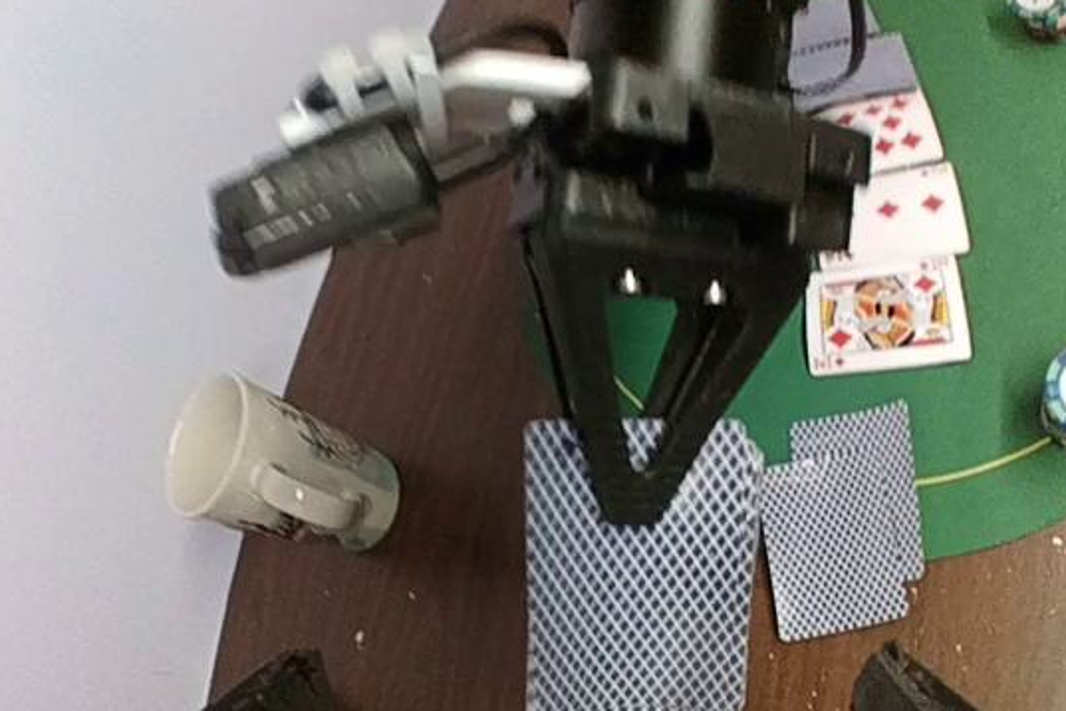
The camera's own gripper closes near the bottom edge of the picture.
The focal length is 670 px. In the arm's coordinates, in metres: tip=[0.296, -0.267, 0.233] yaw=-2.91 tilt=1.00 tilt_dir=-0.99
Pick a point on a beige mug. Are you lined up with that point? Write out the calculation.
Beige mug: pixel (255, 463)
Going straight down, the gripper lands at: (829, 666)
Gap right in the picture ≈ -0.262 m
Gap up in the picture ≈ 0.101 m
Picture right, in the arm's axes = (cos(yaw), sin(yaw)) = (cos(-2.91), sin(-2.91)) = (-0.973, -0.230)
Picture up, in the arm's axes = (-sin(yaw), cos(yaw)) = (0.230, -0.973)
Move = gap right × picture right + gap up × picture up = -0.262 × (-0.973, -0.230) + 0.101 × (0.230, -0.973) = (0.278, -0.038) m
Target = tip + move = (0.296, -0.267) + (0.278, -0.038) = (0.574, -0.305) m
Length of the move = √(0.278² + (-0.038)²) = 0.281 m
Lined up (within 0.02 m)? 0.281 ≥ 0.02, so no
